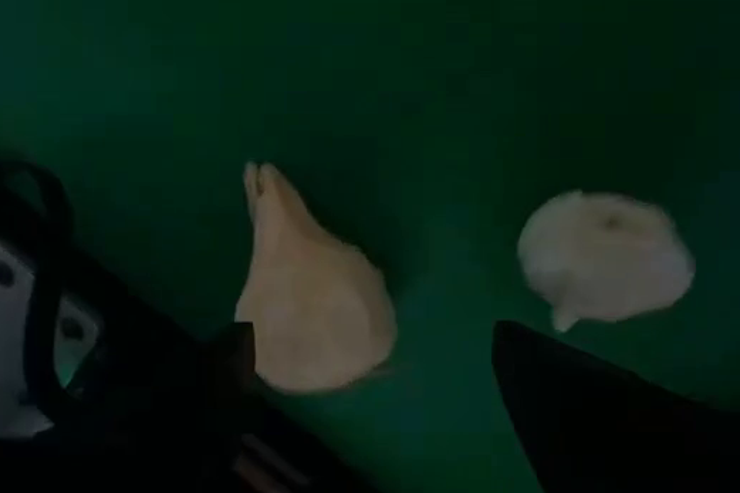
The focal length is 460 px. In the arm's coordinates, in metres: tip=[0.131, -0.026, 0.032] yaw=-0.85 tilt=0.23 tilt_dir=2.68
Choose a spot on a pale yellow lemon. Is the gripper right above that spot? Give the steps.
Pale yellow lemon: at (605, 256)
Where the gripper would land: (398, 250)
Error right in the picture ≈ 0.053 m
Error up in the picture ≈ 0.018 m
Picture right, in the arm's axes = (cos(yaw), sin(yaw)) = (cos(-0.85), sin(-0.85)) = (0.660, -0.751)
Picture up, in the arm's axes = (-sin(yaw), cos(yaw)) = (0.751, 0.660)
Move = error right × picture right + error up × picture up = 0.053 × (0.660, -0.751) + 0.018 × (0.751, 0.660) = (0.048, -0.028) m
New position = tip + move = (0.131, -0.026) + (0.048, -0.028) = (0.179, -0.054) m
Length of the move = √(0.048² + (-0.028)²) = 0.056 m
Lined up (within 0.02 m)? 0.056 ≥ 0.02, so no
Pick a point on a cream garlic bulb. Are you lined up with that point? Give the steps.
Cream garlic bulb: at (310, 297)
Where the gripper would land: (398, 250)
Error right in the picture ≈ -0.023 m
Error up in the picture ≈ -0.005 m
Picture right, in the arm's axes = (cos(yaw), sin(yaw)) = (cos(-0.85), sin(-0.85)) = (0.660, -0.751)
Picture up, in the arm's axes = (-sin(yaw), cos(yaw)) = (0.751, 0.660)
Move = error right × picture right + error up × picture up = -0.023 × (0.660, -0.751) + (-0.005) × (0.751, 0.660) = (-0.019, 0.014) m
New position = tip + move = (0.131, -0.026) + (-0.019, 0.014) = (0.112, -0.012) m
Length of the move = √((-0.019)² + 0.014²) = 0.024 m
Lined up (within 0.02 m)? 0.024 ≥ 0.02, so no
